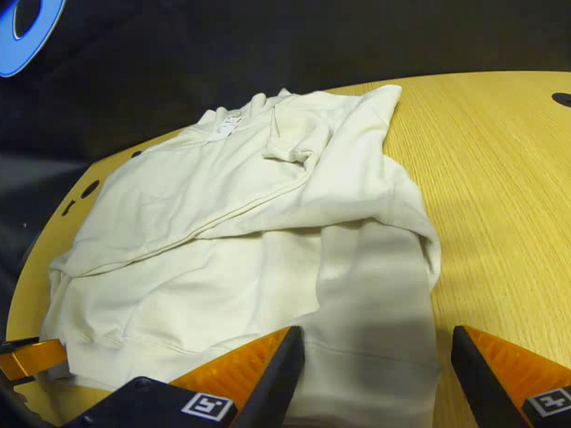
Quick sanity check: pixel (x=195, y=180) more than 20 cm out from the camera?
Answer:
Yes
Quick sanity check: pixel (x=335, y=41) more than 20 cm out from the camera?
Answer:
Yes
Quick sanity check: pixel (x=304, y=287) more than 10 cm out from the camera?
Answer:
Yes
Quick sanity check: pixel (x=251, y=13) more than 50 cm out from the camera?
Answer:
No
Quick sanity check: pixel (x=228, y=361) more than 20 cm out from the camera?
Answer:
No
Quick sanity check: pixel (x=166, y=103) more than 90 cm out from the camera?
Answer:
No
